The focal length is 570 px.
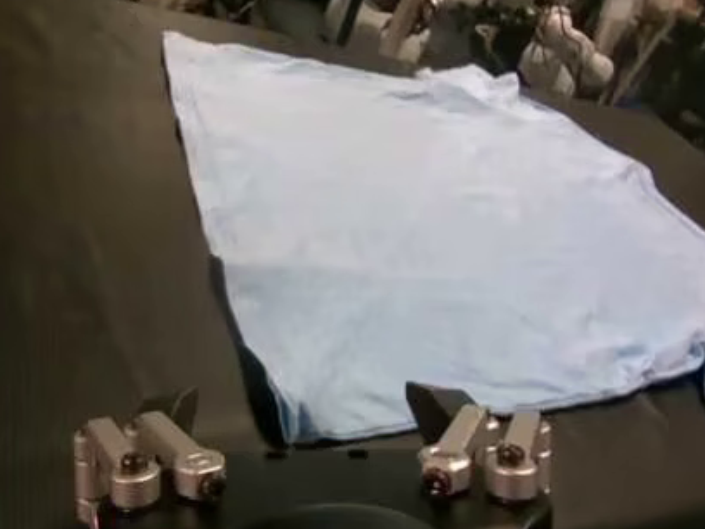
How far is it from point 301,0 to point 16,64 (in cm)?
362.7

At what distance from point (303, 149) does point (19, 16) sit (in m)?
0.28

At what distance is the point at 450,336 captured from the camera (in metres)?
0.37

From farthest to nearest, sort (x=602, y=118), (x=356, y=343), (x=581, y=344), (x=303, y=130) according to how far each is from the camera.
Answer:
(x=602, y=118) > (x=303, y=130) > (x=581, y=344) > (x=356, y=343)

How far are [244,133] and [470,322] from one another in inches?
9.03

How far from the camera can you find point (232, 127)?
0.45m

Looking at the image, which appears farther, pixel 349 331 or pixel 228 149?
pixel 228 149

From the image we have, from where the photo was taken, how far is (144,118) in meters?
0.42

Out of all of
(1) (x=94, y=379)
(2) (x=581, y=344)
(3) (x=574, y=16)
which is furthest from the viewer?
(3) (x=574, y=16)

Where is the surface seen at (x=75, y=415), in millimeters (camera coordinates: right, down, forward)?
(-119, 65, 231)

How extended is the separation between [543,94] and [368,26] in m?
2.31

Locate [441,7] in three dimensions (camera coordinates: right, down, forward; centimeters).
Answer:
(32.3, -95.2, 215.3)

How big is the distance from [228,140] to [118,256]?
0.17 m

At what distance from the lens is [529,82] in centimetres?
222.0

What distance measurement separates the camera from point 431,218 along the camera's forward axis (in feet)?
1.52

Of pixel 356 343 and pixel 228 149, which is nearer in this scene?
pixel 356 343

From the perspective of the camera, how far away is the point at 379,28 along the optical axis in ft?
9.61

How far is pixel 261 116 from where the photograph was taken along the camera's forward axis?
19.10 inches

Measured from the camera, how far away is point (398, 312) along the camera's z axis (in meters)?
0.36

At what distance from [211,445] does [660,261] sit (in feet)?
1.57

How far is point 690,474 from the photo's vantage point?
14.00 inches

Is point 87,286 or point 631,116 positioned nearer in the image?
point 87,286

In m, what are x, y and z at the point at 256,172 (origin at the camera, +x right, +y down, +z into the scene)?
(-0.073, -0.069, 0.420)
